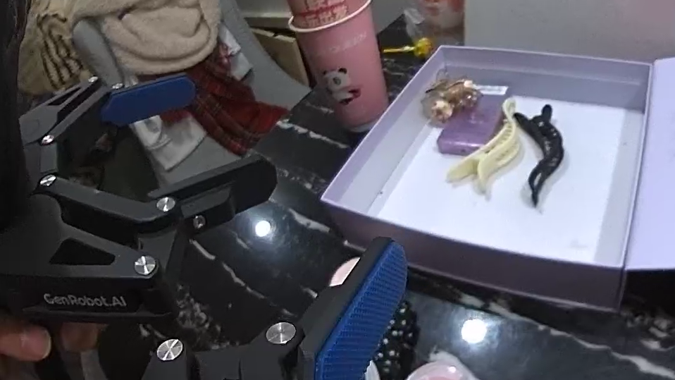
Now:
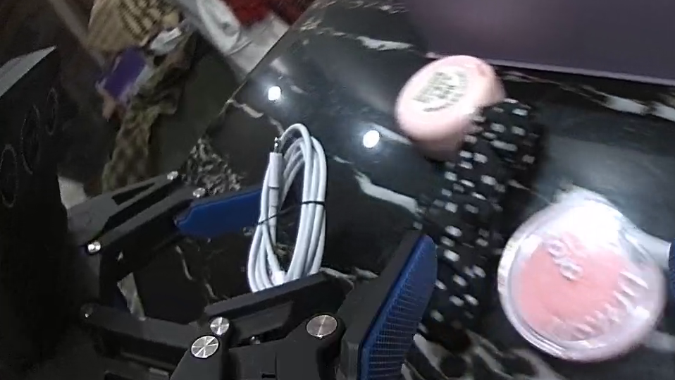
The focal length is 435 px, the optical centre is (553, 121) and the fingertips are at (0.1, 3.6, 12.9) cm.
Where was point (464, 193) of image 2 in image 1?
[380, 361]
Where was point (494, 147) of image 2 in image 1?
[392, 335]
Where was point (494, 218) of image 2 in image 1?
[398, 373]
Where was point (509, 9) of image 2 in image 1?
[398, 241]
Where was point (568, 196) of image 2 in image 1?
[436, 356]
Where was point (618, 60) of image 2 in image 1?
[467, 273]
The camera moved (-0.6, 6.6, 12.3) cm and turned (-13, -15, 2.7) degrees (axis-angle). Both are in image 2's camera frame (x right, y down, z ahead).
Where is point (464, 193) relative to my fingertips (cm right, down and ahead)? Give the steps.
Same point in image 1: (380, 361)
Lens distortion: too large to triangulate
Depth ≈ 15.2 cm
Right of the camera = (x - centre x) × depth / focal length = (464 - 553) × 15.2 / 435 = -3.1 cm
Down from the camera = (y - centre y) × depth / focal length = (193 - 121) × 15.2 / 435 = 2.5 cm
From the fingertips = (right, down, depth) - fingertips = (-3.1, 2.5, 15.2) - (0.1, 3.6, 12.9) = (-3.2, -1.1, 2.3) cm
Between the fingers? no
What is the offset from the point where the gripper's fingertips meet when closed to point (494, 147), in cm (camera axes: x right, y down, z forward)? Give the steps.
Same point in image 1: (392, 335)
Lens distortion: too large to triangulate
Depth ≈ 16.2 cm
Right of the camera = (x - centre x) × depth / focal length = (494 - 553) × 16.2 / 435 = -2.2 cm
Down from the camera = (y - centre y) × depth / focal length = (147 - 121) × 16.2 / 435 = 1.0 cm
From the fingertips = (right, down, depth) - fingertips = (-2.2, 1.0, 16.2) - (0.1, 3.6, 12.9) = (-2.3, -2.6, 3.3) cm
Between the fingers? no
